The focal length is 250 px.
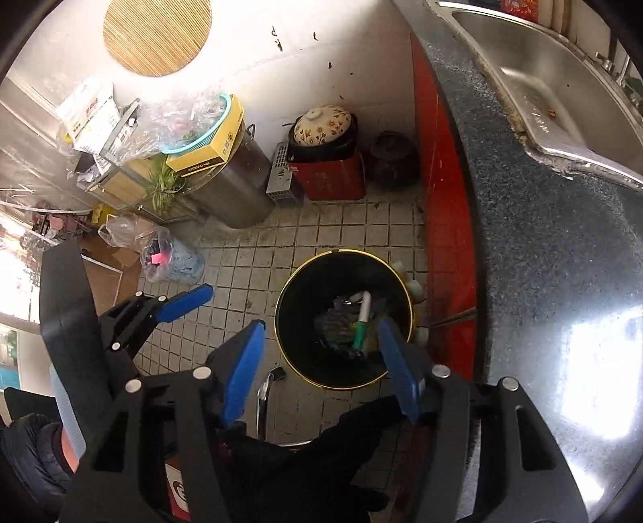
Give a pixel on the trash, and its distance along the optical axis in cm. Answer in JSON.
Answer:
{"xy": [354, 322], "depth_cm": 55.1}

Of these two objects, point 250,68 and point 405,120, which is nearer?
point 250,68

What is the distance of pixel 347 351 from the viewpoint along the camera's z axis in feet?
1.781

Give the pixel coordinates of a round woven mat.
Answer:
(157,31)

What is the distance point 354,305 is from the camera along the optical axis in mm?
567

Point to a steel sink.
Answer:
(563, 81)

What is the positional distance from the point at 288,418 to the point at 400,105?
50.12 inches

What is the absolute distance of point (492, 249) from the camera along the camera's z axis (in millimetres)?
129

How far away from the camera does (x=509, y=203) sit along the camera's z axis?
131 millimetres

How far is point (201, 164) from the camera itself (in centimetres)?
79.5

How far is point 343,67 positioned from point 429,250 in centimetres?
71.9

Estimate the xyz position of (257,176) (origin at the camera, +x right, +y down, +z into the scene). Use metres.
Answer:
(-0.272, -0.360, 0.949)

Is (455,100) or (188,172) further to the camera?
(188,172)

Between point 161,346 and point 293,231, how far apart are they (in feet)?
3.049

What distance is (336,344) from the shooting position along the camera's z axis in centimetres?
56.0

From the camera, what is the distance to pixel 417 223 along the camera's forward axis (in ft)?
2.679

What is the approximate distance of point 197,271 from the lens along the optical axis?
1.078 metres

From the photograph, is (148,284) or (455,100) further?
(148,284)

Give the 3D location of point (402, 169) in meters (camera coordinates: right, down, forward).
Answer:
(0.286, -0.337, 0.806)
